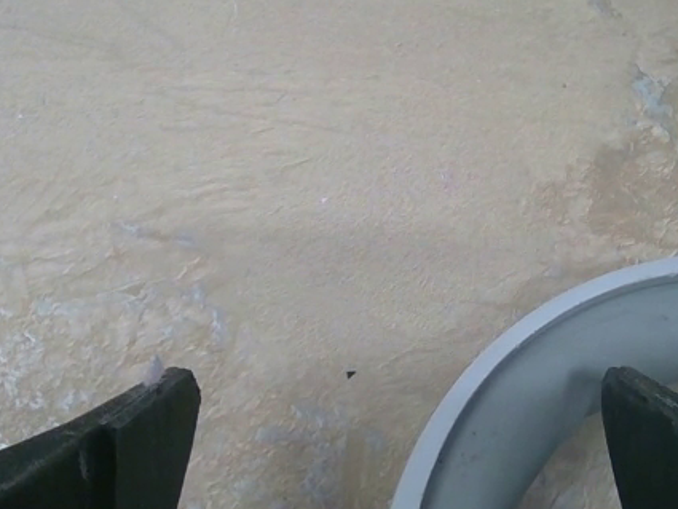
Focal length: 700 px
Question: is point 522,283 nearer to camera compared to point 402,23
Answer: yes

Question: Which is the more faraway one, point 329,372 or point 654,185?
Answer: point 654,185

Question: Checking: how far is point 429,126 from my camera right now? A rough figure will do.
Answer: approx. 9 inches

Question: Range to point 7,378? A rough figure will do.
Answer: approx. 8 inches

